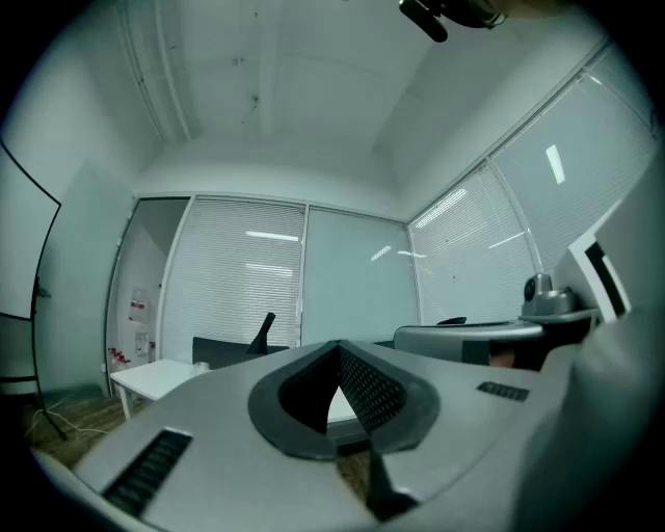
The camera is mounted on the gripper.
[request] How far from the camera would you say pixel (367, 130) is? Answer in m.
[reply] 1.82
[request] distance camera the lamp at (265, 329)
Answer in m.
[reply] 0.76
[request] Please tell me the depth of pixel (316, 295) as seen from the camera. Answer in m.
[reply] 1.34
